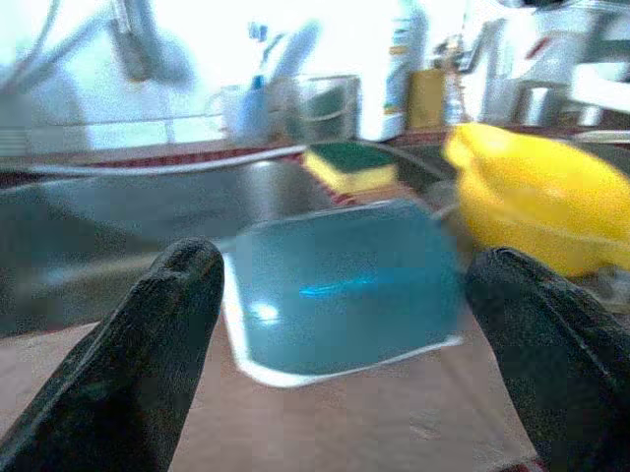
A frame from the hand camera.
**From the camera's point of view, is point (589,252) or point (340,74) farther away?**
point (340,74)

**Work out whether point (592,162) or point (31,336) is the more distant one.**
point (592,162)

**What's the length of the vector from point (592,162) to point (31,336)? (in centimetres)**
36.6

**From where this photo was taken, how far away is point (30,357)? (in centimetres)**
21.2

